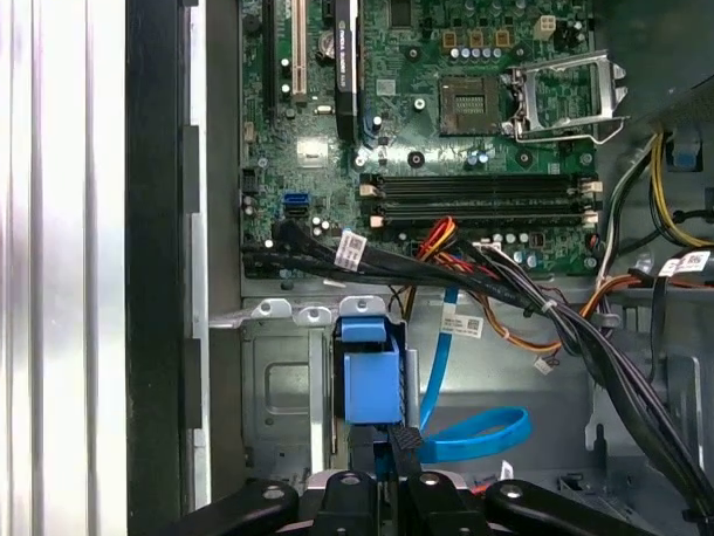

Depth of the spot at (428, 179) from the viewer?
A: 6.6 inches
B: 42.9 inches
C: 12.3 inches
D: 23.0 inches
C: 12.3 inches
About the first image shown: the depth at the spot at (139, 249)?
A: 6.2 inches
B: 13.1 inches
A: 6.2 inches
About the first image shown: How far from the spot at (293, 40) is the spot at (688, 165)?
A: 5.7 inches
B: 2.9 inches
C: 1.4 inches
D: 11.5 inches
D: 11.5 inches
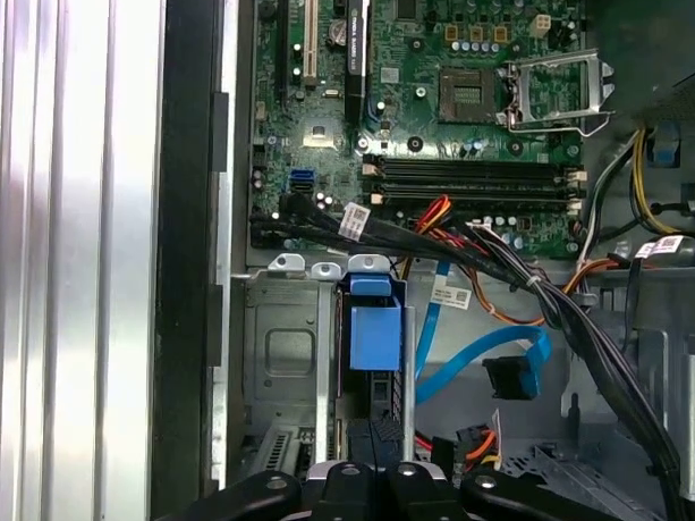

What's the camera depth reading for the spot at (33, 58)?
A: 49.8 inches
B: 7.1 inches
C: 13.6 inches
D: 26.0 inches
C: 13.6 inches
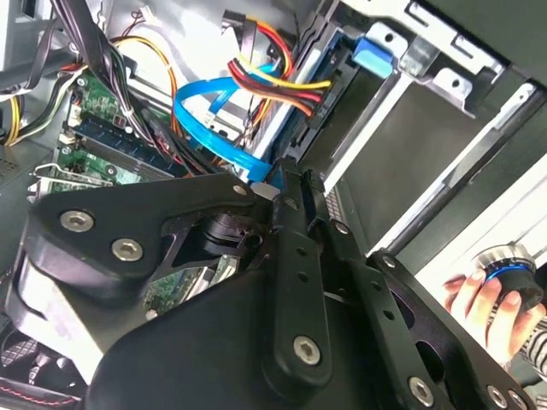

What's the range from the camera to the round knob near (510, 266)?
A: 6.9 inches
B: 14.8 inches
B: 14.8 inches
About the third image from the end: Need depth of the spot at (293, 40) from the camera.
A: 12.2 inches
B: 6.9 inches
A: 12.2 inches
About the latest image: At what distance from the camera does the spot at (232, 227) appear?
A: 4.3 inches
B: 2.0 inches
A: 4.3 inches
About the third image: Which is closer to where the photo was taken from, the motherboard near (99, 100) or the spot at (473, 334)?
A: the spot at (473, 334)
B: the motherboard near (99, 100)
B: the motherboard near (99, 100)
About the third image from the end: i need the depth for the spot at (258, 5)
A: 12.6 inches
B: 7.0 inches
A: 12.6 inches
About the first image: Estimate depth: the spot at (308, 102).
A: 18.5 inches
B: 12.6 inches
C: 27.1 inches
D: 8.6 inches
B: 12.6 inches
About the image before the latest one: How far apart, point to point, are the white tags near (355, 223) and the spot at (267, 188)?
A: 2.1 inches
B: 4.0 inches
B: 4.0 inches
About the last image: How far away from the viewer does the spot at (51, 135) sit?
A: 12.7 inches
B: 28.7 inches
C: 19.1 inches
A: 12.7 inches
